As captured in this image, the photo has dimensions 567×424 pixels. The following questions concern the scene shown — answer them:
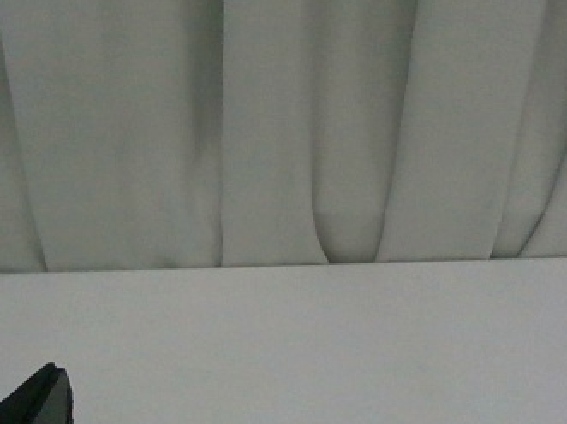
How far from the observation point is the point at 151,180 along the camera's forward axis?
50.7 centimetres

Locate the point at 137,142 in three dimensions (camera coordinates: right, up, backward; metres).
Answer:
(-0.104, 0.050, -0.485)

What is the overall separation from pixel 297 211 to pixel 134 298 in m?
0.147

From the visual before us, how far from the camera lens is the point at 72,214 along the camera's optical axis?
52.2cm

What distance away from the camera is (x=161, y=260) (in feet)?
1.845

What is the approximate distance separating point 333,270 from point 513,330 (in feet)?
0.487

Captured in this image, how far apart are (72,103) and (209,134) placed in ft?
0.320

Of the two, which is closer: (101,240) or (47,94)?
(47,94)

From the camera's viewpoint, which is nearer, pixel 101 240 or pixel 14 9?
pixel 14 9

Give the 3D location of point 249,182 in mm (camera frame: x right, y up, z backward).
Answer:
(-26, 22, -506)

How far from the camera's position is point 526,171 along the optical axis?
1.726ft

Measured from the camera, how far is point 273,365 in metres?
0.478

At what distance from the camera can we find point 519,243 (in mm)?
578

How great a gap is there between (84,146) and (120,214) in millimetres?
67

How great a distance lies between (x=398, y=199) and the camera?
52.7 centimetres

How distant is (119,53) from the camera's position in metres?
0.444

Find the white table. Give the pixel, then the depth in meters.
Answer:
[312,365], 0.479 meters
